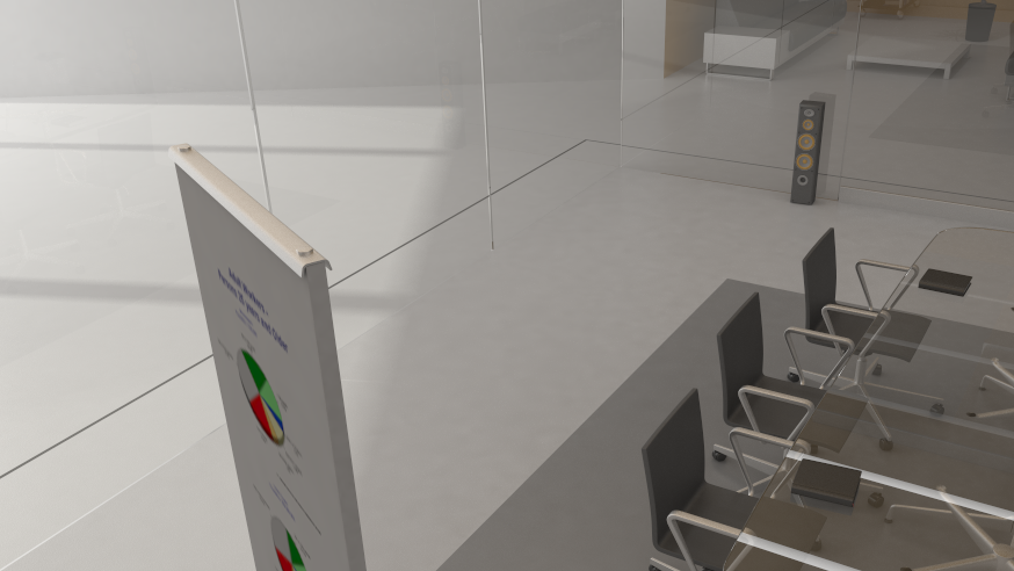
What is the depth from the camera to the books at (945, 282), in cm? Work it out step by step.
Edges: (920, 277), (969, 287)
Actual size parallel to the image plane ≈ 21.1 cm
Apparent size = √((969 − 920)² + (287 − 277)²) = 50 px
Focal length ≈ 1030 px
Depth = focal length × actual size ÷ apparent size = 1030 × 21.1 ÷ 50 = 434.7 cm
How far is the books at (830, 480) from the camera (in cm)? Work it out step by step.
Edges: (794, 476), (857, 489)
Actual size parallel to the image plane ≈ 19.8 cm
Apparent size = √((857 − 794)² + (489 − 476)²) = 64 px
Depth = focal length × actual size ÷ apparent size = 1030 × 19.8 ÷ 64 = 318.7 cm
